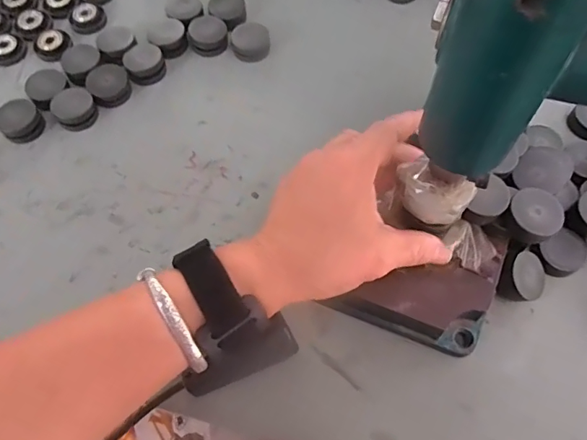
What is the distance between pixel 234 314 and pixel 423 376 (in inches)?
5.67

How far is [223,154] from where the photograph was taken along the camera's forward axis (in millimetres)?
385

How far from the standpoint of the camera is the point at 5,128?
383 mm

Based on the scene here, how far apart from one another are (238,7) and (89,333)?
0.335m

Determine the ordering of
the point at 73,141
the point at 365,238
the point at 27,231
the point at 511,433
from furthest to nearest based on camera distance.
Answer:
the point at 73,141, the point at 27,231, the point at 511,433, the point at 365,238

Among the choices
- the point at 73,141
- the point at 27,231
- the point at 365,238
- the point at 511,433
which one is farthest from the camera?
the point at 73,141

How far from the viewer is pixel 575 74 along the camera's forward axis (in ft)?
0.616

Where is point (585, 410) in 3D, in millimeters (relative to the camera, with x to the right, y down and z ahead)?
(179, 117, 285)

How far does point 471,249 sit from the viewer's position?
0.304 metres

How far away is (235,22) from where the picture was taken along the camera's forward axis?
43.3cm

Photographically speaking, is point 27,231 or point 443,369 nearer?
point 443,369

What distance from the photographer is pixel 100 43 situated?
0.429m

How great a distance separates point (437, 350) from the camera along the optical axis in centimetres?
31.0

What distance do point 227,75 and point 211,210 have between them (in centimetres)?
13.4

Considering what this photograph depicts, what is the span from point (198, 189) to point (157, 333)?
16.7cm

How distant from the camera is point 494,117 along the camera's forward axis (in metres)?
0.202

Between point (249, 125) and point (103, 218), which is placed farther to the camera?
point (249, 125)

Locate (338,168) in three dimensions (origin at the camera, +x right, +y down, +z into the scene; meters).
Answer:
(0.023, -0.027, 0.251)

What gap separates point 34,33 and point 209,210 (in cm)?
24.6

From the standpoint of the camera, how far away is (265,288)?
24.1cm

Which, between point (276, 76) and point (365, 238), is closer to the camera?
point (365, 238)

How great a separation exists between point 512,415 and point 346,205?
0.175 m

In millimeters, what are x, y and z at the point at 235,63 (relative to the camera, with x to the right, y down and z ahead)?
(-51, -139, 432)
